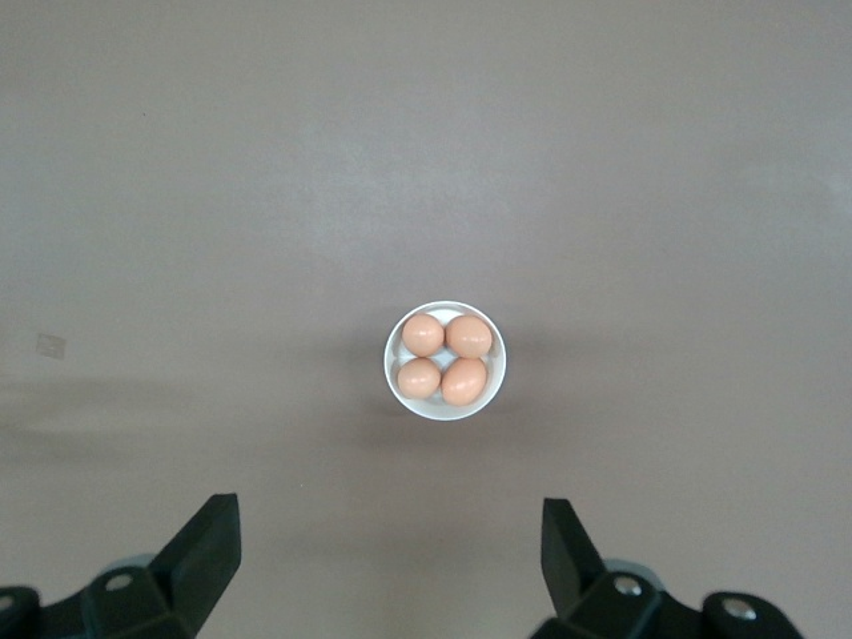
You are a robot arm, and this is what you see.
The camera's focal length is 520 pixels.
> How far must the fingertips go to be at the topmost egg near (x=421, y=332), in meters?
My estimate: 0.336 m.
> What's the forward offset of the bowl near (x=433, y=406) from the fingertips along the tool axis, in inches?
Close to 13.8 in.
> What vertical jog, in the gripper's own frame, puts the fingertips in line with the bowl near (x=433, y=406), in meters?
Move the gripper 0.067 m down.
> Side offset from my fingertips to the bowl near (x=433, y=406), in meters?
Estimate: 0.018 m right.
